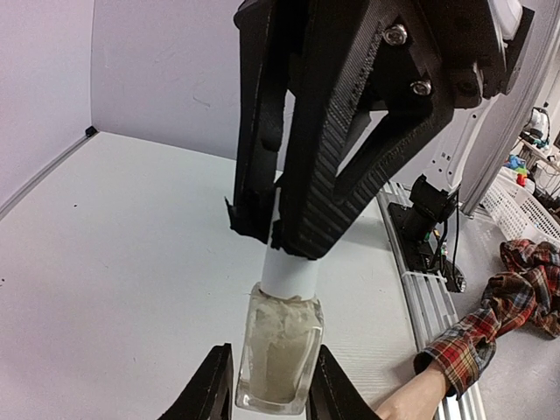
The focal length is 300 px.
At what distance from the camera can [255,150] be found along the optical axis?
0.081 meters

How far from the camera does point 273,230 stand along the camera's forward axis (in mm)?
76

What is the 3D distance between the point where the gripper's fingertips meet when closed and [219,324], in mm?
282

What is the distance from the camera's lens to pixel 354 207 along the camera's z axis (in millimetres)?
79

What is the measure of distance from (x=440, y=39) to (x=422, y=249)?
0.538m

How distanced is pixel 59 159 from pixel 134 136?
0.678ft

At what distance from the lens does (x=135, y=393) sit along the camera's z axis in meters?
0.250

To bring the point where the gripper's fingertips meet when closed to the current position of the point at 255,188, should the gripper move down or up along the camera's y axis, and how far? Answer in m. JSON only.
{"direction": "up", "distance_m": 0.056}

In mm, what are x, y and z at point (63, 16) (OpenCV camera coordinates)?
(-425, -383, 417)

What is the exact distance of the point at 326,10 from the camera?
6.3 cm

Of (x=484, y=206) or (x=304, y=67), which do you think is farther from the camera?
(x=484, y=206)

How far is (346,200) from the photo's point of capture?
0.076 meters

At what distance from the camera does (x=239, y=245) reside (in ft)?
1.532

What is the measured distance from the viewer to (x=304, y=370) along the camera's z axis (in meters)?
0.069

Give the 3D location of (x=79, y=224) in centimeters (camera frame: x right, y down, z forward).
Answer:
(-31.3, 3.2, 41.3)

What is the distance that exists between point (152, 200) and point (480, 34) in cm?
51.7

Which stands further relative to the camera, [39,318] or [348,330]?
[348,330]

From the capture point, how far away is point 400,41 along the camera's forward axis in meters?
0.070

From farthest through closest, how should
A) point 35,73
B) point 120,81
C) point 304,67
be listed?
point 120,81, point 35,73, point 304,67

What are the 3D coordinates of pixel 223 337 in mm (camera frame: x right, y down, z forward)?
(-59, 161, 335)

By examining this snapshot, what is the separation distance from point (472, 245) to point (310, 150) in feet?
2.390

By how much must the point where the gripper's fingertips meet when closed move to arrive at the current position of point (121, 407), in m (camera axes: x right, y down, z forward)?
(-0.158, 0.159, 0.139)

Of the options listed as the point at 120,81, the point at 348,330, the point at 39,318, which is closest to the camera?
the point at 39,318

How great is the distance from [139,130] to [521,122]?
3.176 ft

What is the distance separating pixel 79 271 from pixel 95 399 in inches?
7.18

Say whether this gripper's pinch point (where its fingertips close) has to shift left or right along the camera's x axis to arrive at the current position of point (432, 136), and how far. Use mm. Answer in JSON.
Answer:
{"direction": "right", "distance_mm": 55}

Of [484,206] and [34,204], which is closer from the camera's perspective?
[34,204]
